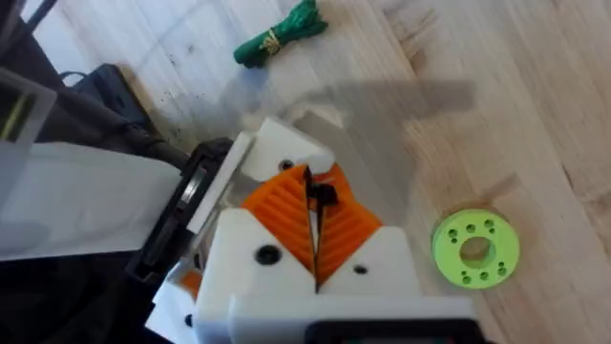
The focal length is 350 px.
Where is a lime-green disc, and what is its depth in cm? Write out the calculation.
Position in the image: (475, 272)
Edges: (432, 249), (518, 249)
Apparent size = 518 − 432 = 86 px
Actual size ≈ 8.9 cm
Depth = focal length × actual size / apparent size = 350 × 8.9 / 86 = 36.2 cm
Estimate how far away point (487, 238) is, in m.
0.38
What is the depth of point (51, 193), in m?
0.17
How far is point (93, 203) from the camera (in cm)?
18.4
